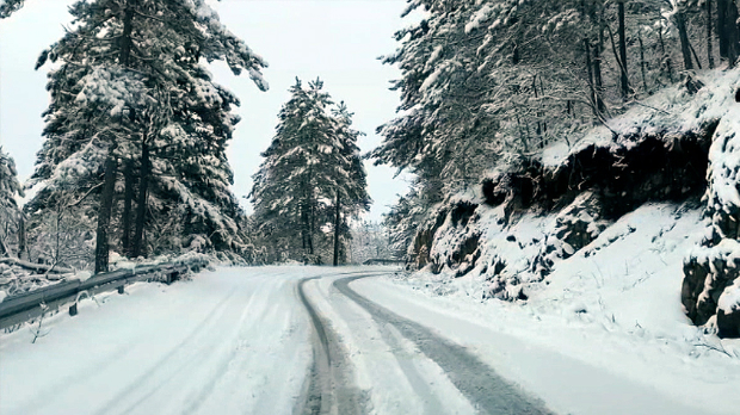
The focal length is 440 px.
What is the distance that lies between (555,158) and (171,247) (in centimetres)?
1831

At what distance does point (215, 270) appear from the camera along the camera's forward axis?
823 inches

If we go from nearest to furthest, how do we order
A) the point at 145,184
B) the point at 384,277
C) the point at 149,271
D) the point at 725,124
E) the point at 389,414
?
1. the point at 389,414
2. the point at 725,124
3. the point at 149,271
4. the point at 145,184
5. the point at 384,277

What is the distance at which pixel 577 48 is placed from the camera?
15570mm

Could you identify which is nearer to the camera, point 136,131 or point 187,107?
point 136,131

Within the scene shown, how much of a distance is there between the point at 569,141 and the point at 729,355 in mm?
8936

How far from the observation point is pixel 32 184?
2017 cm

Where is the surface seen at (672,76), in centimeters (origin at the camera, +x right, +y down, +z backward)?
(1009, -436, -1484)

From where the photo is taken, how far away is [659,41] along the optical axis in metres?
17.7

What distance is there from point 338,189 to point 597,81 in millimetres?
23891

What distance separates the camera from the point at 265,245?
1551 inches

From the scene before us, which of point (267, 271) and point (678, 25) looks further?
point (267, 271)

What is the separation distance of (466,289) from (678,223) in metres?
6.03

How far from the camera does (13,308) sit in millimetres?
5734

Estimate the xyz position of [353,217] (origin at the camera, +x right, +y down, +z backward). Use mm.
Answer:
(-1447, 911, -39969)

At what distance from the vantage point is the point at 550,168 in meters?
13.5

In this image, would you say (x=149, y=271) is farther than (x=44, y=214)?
No

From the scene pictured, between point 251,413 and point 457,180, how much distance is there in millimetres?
15997

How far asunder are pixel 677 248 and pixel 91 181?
21575mm

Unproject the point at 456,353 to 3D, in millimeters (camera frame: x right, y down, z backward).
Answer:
(1198, 2024, -6160)

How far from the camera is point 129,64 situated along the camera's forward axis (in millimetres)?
15383

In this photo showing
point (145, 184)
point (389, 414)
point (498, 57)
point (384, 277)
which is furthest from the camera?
point (384, 277)

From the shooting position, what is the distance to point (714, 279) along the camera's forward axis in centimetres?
602
